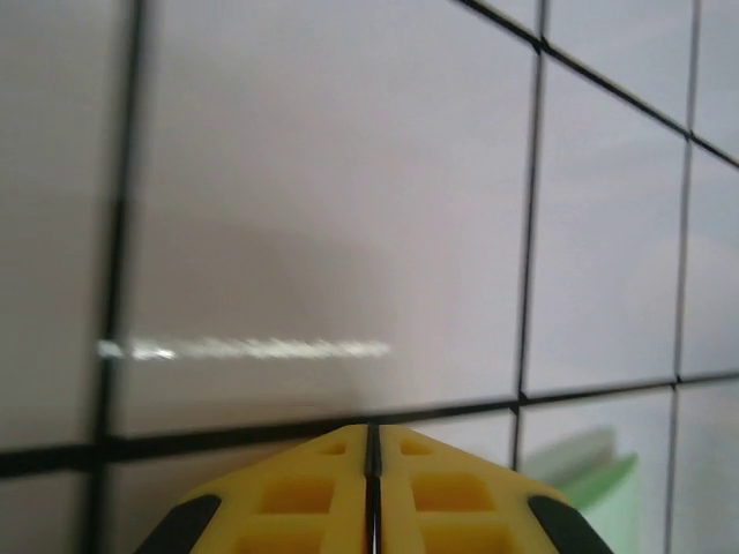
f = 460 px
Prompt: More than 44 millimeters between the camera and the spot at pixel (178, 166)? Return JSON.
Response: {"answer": true}

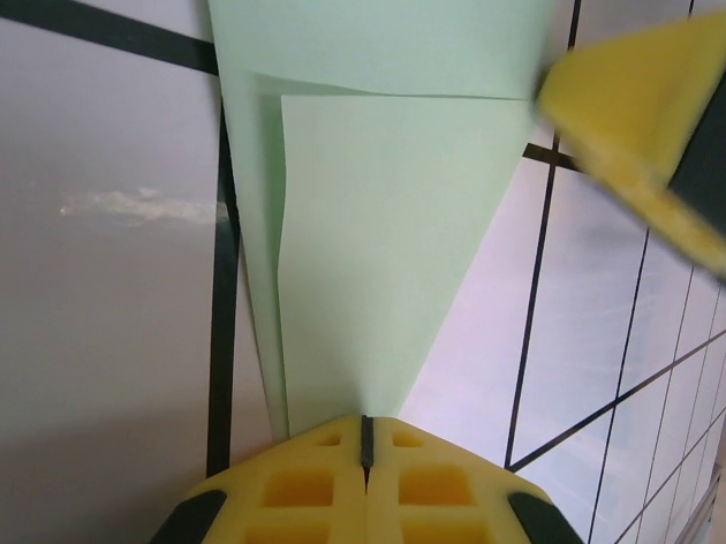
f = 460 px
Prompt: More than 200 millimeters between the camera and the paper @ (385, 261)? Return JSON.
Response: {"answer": false}

